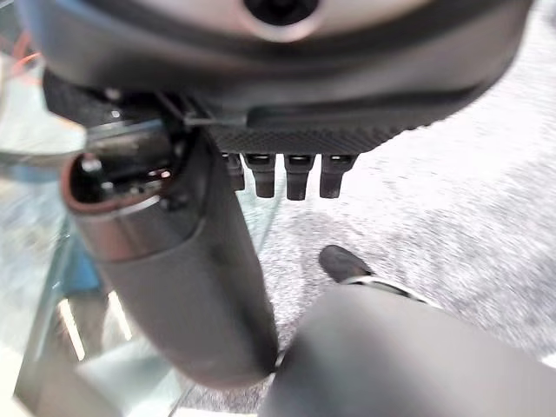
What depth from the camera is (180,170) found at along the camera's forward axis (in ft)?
0.181

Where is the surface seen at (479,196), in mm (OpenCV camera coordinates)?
(427, -42, 548)

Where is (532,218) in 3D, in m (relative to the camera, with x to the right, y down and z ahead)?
(0.514, 0.003, 0.519)

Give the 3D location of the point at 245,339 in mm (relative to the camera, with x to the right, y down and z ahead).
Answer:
(-10, 42, 90)

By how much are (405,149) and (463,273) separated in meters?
0.291

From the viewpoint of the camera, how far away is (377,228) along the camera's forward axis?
593 mm

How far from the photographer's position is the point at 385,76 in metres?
0.048

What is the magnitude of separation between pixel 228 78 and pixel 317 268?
59.3 centimetres

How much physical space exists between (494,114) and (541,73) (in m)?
0.132

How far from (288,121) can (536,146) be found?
726 millimetres

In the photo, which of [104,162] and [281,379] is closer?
[104,162]

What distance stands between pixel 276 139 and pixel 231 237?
33 millimetres

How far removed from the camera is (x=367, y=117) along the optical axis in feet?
0.186

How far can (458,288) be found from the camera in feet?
1.789

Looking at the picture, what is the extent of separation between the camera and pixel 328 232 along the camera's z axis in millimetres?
619

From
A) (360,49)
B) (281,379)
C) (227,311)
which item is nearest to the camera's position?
(360,49)

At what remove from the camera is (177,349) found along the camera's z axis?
0.082 m

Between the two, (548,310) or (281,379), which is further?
(548,310)

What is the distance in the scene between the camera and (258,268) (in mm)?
91

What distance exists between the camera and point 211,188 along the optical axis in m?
0.061

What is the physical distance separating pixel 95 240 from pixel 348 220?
59.3cm

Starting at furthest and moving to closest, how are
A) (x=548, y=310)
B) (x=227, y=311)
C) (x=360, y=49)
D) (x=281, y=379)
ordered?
1. (x=548, y=310)
2. (x=281, y=379)
3. (x=227, y=311)
4. (x=360, y=49)

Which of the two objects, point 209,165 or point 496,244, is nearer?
point 209,165
